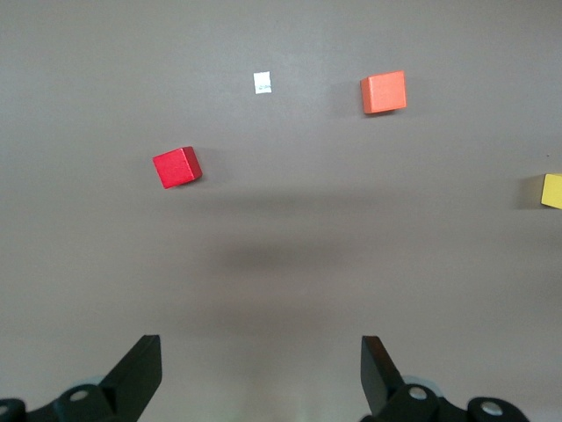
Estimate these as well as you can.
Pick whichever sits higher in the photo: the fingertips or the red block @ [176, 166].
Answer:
In the photo, the red block @ [176, 166] appears higher than the fingertips.
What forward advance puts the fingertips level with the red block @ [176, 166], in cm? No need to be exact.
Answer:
Close to 33 cm.
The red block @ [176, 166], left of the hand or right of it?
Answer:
Looks like left.
